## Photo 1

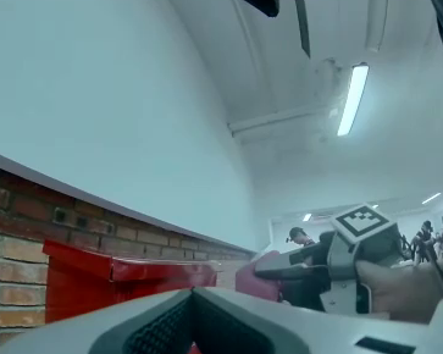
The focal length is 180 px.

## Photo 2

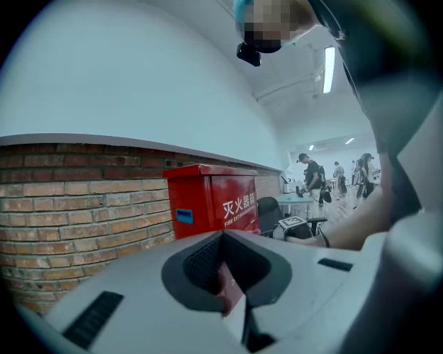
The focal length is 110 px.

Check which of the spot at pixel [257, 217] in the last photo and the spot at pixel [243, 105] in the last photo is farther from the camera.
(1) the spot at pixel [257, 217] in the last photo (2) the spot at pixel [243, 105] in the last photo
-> 2
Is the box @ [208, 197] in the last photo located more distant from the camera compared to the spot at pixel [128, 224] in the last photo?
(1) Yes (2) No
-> 2
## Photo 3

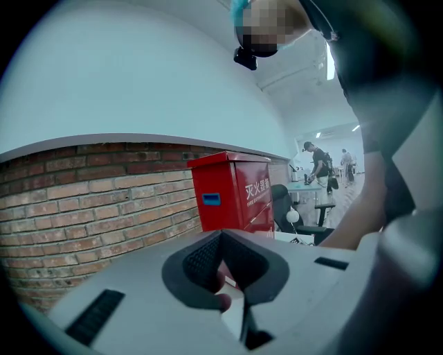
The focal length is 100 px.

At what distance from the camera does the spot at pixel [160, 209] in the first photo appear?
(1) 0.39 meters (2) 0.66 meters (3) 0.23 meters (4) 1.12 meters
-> 2
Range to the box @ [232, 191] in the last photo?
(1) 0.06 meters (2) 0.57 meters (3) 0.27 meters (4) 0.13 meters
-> 3
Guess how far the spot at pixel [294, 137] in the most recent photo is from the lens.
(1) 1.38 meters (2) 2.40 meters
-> 2
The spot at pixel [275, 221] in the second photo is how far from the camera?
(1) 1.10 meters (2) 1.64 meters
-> 1
